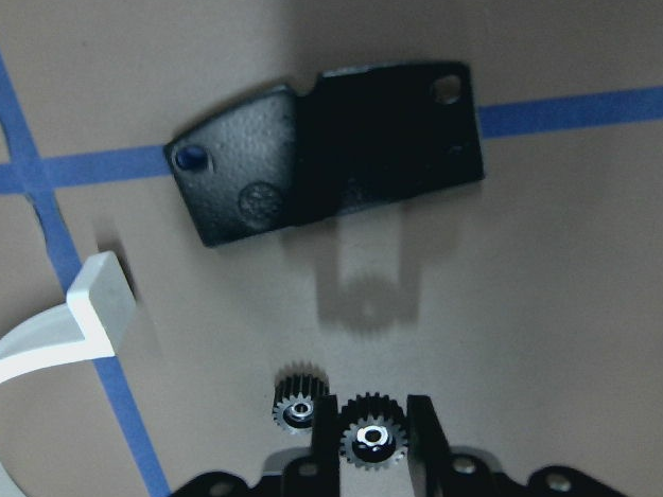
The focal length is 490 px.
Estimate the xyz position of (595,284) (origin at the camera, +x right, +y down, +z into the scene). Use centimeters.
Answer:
(9.3, 1.3, 17.3)

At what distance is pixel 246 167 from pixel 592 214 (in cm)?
11.2

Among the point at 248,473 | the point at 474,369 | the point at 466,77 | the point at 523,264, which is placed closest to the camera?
the point at 466,77

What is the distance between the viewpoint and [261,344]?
0.602 ft

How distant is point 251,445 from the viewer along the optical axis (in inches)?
8.16

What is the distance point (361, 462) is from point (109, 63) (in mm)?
127

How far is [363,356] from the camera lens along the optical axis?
0.19 m

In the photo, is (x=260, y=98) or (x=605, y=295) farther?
(x=605, y=295)

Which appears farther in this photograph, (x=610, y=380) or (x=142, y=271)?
(x=610, y=380)

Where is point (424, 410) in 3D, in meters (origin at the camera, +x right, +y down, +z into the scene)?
(0.026, 0.046, 0.139)

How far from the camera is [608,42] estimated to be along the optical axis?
137 millimetres

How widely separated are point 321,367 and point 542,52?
5.09 inches

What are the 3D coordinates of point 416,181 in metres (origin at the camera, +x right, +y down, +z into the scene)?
(0.025, -0.020, 0.145)

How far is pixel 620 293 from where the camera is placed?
17.5 cm

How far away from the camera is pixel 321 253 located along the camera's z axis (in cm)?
16.7

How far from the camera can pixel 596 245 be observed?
16.6cm

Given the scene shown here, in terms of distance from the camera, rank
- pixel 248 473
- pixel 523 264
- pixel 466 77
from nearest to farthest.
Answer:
pixel 466 77, pixel 523 264, pixel 248 473

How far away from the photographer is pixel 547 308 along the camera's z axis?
17.7 centimetres

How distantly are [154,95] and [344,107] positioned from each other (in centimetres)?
5.6

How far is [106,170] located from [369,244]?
8.7 cm

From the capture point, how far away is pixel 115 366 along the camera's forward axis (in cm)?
18.8

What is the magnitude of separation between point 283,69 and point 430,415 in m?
0.11

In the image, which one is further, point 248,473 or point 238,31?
point 248,473
